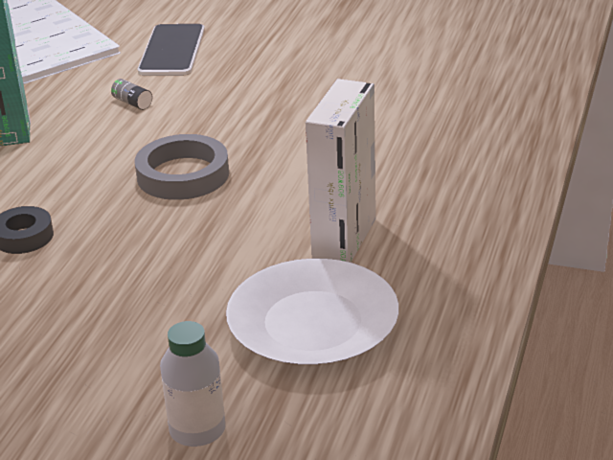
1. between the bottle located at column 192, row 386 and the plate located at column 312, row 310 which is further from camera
plate
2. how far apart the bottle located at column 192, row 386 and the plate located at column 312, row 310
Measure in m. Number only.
0.2
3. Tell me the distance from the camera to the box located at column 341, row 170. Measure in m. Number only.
1.2
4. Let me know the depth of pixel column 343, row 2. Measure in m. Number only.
1.8
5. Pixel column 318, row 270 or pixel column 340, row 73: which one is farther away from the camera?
pixel column 340, row 73
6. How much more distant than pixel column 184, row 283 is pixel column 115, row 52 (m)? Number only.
0.4
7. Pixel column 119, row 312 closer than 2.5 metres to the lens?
Yes.
